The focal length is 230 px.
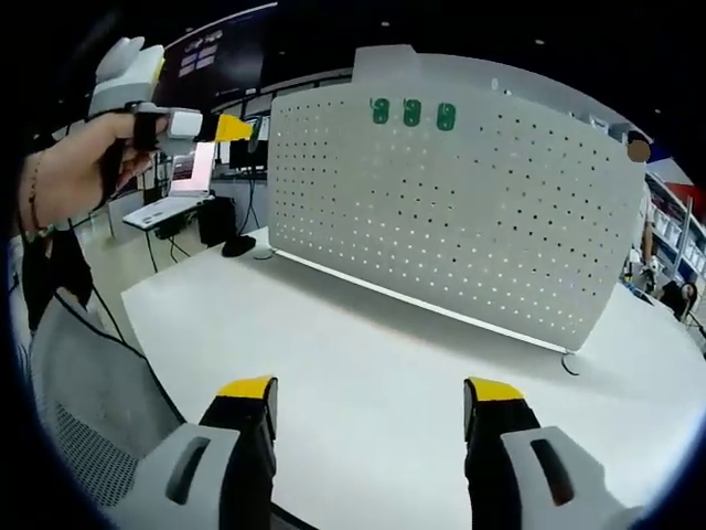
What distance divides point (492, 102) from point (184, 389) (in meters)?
0.55

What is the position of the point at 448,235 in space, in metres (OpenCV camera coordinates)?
(0.124, -0.054, 0.338)

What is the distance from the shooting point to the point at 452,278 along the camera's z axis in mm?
361

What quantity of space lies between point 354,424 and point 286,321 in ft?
0.62

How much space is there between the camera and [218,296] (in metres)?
0.37

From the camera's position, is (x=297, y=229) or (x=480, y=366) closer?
(x=480, y=366)

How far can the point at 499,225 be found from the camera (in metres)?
0.29

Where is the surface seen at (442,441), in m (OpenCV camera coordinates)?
(0.080, 0.178, 0.188)

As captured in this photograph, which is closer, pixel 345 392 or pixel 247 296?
pixel 345 392

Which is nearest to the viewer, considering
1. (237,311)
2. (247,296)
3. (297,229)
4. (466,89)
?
(466,89)

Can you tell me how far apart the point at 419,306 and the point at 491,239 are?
17.3 centimetres

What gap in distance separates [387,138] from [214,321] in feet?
1.30

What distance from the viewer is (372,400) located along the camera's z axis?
235 millimetres

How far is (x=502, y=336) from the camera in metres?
0.34

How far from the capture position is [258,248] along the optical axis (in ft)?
1.82

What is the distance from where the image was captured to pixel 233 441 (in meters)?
0.05

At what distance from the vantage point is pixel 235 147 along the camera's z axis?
84.99 inches

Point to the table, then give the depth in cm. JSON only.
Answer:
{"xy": [364, 375], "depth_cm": 26.5}
